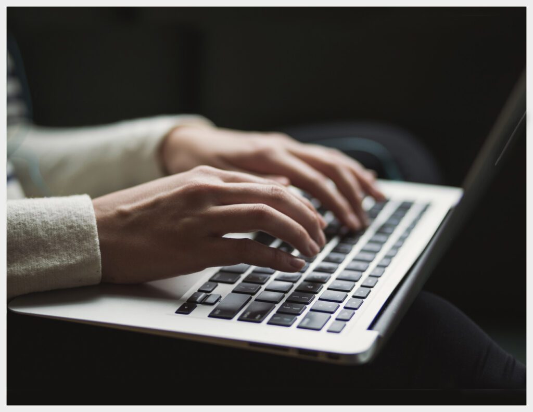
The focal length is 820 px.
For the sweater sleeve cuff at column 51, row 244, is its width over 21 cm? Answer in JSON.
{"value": false}

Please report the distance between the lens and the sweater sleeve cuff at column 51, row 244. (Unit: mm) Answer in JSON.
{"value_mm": 584}

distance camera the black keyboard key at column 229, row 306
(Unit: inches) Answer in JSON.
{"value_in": 22.3}

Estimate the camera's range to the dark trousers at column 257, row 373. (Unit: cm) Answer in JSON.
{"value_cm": 55.4}

